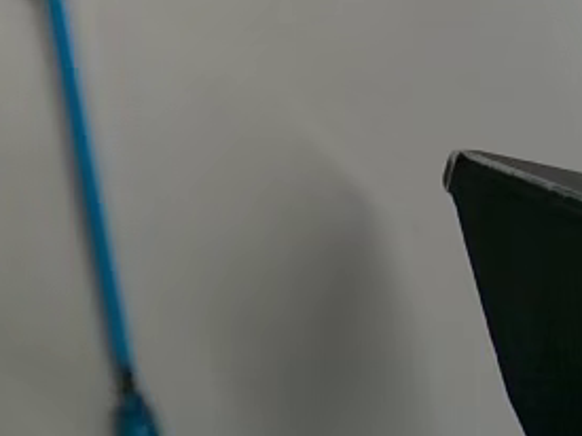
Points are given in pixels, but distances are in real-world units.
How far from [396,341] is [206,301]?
0.025 metres

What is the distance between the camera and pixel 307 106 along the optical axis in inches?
4.49

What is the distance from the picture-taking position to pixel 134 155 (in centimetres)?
10.9

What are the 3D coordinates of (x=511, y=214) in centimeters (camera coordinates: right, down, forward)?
(2.2, 0.0, 9.1)

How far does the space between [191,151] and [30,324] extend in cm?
3.1

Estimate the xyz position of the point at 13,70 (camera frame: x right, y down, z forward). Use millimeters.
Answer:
(-37, -20, 107)

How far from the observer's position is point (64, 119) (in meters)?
0.107

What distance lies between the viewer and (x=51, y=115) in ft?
0.351

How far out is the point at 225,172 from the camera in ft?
0.364

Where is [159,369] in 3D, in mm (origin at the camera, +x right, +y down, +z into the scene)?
(-17, 19, 105)

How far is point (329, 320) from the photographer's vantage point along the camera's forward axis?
11.0 centimetres

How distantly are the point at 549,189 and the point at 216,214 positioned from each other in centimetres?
4.3

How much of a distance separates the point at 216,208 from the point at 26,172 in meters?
0.026

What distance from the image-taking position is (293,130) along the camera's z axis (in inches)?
4.46

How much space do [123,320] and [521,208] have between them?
0.049 metres

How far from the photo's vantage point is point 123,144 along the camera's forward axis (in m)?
0.109

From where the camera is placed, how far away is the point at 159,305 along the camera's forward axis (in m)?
0.107
